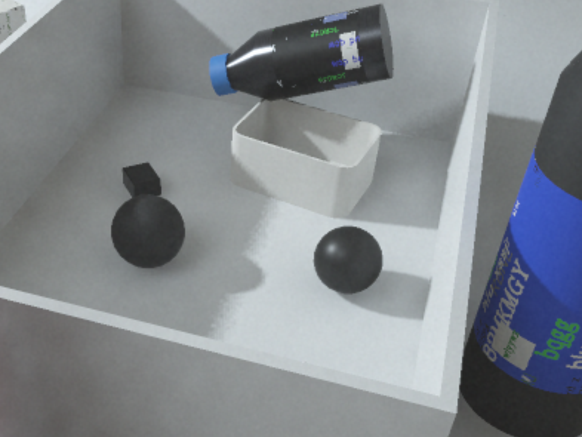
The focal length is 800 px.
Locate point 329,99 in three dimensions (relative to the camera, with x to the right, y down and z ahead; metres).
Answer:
(0.031, -0.097, 0.679)

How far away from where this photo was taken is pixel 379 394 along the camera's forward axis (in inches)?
11.77

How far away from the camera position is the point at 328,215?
0.581m

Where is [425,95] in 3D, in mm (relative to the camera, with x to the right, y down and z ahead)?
(105, -96, 659)

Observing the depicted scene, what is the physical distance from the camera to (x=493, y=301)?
422 mm

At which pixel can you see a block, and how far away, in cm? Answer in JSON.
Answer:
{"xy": [141, 179], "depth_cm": 57.1}

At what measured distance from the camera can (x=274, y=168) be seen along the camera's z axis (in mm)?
579

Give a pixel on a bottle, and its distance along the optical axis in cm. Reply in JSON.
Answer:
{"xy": [308, 57], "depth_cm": 57.8}

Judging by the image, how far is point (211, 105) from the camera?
69.5 centimetres

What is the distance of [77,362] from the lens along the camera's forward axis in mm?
330

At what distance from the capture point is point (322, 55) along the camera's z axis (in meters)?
0.576

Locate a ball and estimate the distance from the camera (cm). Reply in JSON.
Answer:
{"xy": [348, 259], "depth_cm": 49.0}

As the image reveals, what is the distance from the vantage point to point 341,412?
12.19 inches
